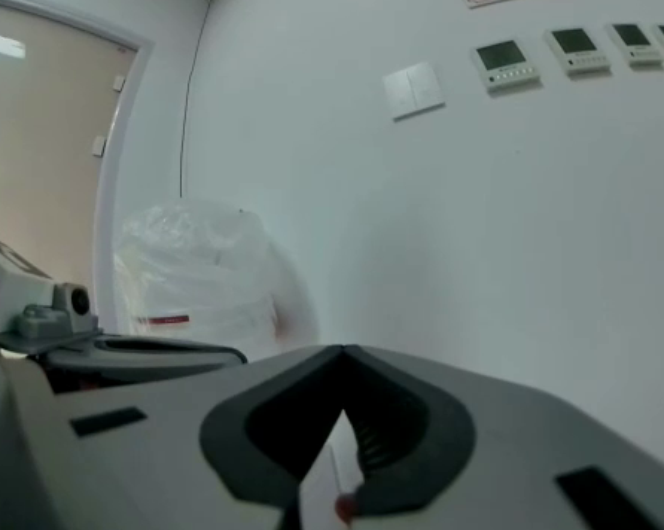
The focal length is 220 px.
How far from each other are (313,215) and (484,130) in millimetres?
316

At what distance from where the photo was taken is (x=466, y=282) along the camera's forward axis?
28.2 cm

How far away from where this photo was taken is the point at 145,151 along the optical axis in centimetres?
72.3

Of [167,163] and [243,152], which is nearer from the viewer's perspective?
[243,152]

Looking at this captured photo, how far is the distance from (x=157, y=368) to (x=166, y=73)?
1.409 meters

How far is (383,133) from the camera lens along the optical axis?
324 millimetres

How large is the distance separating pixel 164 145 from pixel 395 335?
1145 millimetres

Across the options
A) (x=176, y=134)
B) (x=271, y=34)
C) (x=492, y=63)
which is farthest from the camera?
(x=176, y=134)

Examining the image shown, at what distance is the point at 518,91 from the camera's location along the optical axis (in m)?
0.205

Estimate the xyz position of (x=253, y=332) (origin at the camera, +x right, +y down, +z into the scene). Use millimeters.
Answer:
(-123, 109, 345)

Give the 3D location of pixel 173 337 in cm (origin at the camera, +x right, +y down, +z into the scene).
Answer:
(-21.4, 10.3, 26.9)

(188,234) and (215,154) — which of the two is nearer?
(188,234)

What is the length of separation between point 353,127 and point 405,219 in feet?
0.636

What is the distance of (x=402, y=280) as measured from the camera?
13.02 inches

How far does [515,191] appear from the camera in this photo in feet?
0.770

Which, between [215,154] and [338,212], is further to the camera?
[215,154]

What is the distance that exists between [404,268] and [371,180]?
15.1 centimetres

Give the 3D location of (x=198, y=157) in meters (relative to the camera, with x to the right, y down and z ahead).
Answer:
(-0.468, -0.361, 0.659)

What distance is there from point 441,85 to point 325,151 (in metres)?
0.233

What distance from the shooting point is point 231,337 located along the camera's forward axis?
0.310m

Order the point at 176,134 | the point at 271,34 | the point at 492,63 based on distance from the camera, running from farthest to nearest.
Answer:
the point at 176,134, the point at 271,34, the point at 492,63

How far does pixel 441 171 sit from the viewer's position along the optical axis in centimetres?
28.5

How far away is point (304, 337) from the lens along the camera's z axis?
438 mm
